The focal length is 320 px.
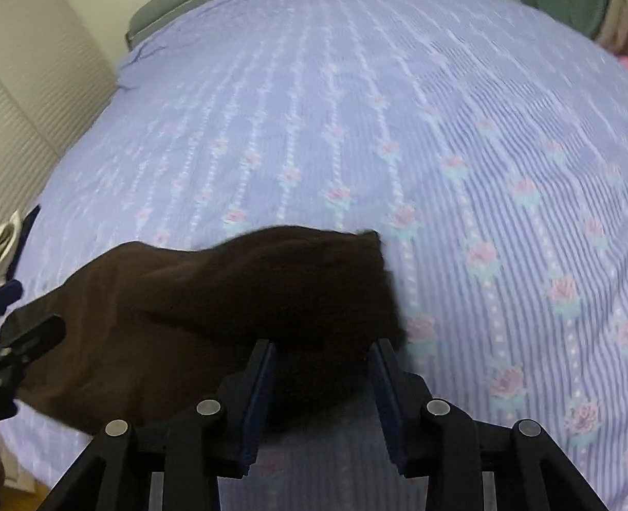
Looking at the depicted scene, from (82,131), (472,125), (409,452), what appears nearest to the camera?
(409,452)

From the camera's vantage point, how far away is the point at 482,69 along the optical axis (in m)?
0.34

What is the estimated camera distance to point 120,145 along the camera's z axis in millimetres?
626

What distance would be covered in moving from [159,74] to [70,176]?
52.7 cm

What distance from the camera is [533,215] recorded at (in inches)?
8.36

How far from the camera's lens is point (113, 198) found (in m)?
0.47

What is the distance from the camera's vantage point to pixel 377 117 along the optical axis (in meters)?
0.34

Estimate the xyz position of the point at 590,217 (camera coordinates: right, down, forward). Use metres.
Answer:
(0.233, -0.033, 0.191)

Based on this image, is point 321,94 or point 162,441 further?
point 321,94

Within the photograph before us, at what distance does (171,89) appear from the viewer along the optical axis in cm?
72.4

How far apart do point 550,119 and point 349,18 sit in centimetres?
58.1

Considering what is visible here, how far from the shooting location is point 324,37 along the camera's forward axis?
563 mm

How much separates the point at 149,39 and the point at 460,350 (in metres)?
1.85

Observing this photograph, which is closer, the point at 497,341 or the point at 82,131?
the point at 497,341

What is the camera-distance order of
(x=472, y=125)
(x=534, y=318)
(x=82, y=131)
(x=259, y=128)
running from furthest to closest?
(x=82, y=131), (x=259, y=128), (x=472, y=125), (x=534, y=318)

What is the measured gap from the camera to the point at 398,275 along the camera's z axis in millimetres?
231

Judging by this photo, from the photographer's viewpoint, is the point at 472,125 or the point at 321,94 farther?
the point at 321,94

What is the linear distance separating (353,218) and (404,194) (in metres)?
0.05

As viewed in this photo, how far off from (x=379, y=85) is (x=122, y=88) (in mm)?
1443

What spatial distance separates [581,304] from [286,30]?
872 mm

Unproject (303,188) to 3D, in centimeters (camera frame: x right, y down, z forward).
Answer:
(-1.1, -6.7, 31.2)

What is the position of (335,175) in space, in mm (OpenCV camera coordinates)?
(21, -79, 306)

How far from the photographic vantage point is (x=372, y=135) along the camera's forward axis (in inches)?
12.72
